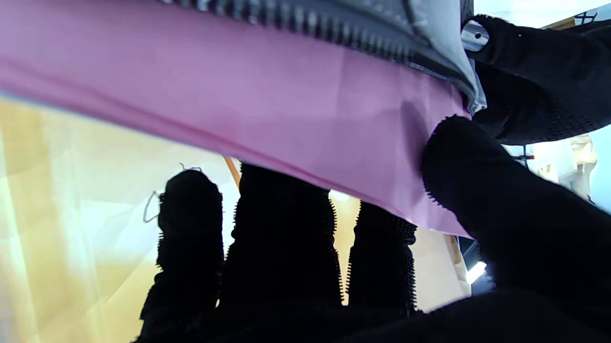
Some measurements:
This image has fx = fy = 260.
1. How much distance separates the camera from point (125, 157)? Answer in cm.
~38.2 centimetres.
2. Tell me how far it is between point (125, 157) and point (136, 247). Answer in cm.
~13.3 centimetres.
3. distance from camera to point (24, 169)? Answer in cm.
~31.4 centimetres.
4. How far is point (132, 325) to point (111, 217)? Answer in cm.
~14.8 centimetres.
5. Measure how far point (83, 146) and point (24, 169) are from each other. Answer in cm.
~6.6 centimetres.
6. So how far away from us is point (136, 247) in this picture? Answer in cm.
~36.8 centimetres.
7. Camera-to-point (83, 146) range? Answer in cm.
~35.5 centimetres.
